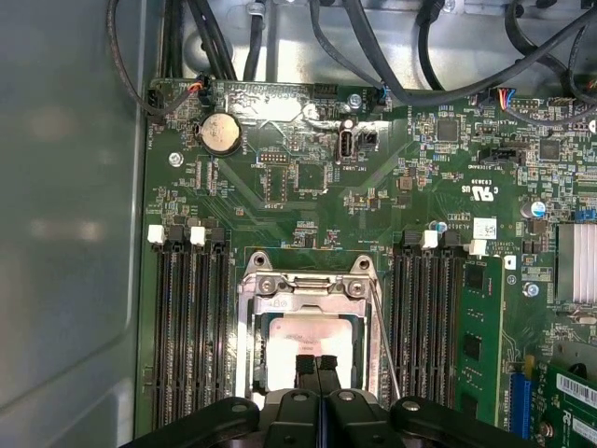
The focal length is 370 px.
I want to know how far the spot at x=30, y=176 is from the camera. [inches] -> 4.4 in
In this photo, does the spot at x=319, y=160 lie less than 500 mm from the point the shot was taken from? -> Yep
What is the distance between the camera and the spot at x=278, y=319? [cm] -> 18.8 cm
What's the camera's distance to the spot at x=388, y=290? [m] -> 0.198 m
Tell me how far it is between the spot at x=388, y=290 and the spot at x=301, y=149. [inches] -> 3.5 in
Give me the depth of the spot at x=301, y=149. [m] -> 0.199 m
